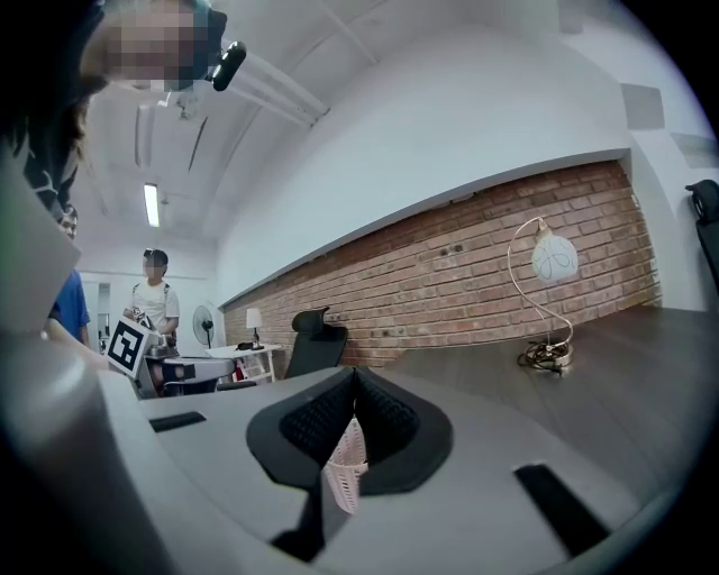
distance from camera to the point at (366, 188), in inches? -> 35.0 in.
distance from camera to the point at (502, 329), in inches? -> 23.3 in.
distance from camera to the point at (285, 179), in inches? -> 58.0 in.
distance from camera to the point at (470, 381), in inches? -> 14.9 in.
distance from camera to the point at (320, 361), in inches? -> 36.2 in.
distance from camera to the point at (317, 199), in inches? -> 45.1 in.
